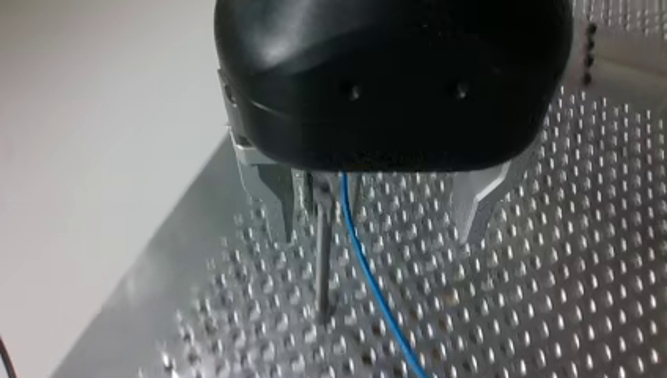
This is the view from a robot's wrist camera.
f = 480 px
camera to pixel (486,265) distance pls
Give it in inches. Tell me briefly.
Pixel (486,265) is at a depth of 13.5in.
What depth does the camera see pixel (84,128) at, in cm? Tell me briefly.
Seen from the camera, pixel (84,128) lies at a depth of 40.9cm.
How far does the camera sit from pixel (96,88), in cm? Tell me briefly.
From the viewpoint of this photo, pixel (96,88) is 43.9cm away.
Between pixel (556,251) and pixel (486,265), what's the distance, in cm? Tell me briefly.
The segment joining pixel (556,251) and pixel (486,265) has a length of 5.5cm.
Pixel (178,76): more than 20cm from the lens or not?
yep
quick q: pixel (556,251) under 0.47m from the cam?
yep
